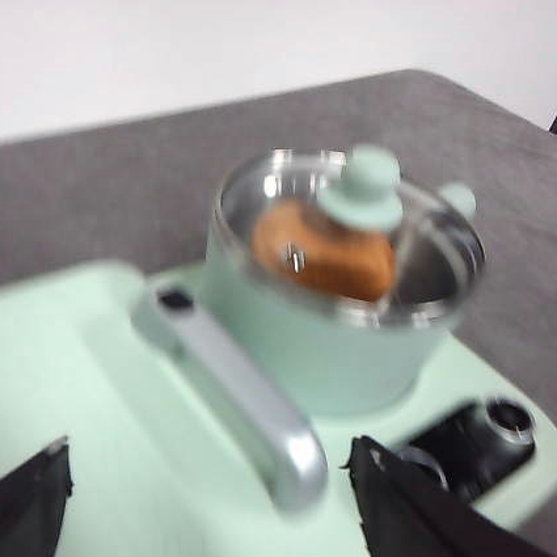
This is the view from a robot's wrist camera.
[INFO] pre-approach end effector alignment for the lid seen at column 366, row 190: right 0.081 m and up 0.022 m
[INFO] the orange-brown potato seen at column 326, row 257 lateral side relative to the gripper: right
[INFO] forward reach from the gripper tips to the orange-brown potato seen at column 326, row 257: 0.225 m
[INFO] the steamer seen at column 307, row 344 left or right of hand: right
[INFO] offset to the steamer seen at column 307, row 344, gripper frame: right 0.049 m, down 0.052 m and forward 0.181 m
